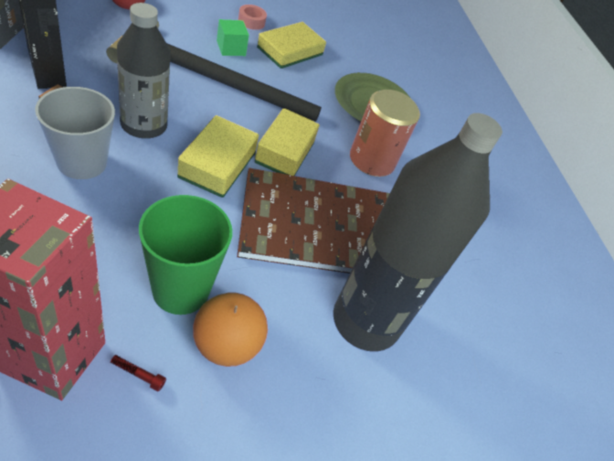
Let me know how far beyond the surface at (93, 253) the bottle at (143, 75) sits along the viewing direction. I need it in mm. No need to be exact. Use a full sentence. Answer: The distance from the camera to the bottle at (143, 75) minus the distance to the surface at (93, 253) comes out to 232mm.
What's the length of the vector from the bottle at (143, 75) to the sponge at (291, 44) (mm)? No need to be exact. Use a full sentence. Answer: Taking depth into account, the bottle at (143, 75) and the sponge at (291, 44) are 327mm apart.
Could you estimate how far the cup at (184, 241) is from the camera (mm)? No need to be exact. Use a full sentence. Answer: The depth of the cup at (184, 241) is 624mm.
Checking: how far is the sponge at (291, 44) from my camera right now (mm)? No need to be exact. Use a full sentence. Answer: The sponge at (291, 44) is at a depth of 942mm.
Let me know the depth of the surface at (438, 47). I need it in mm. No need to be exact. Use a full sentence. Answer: The surface at (438, 47) is at a depth of 1108mm.
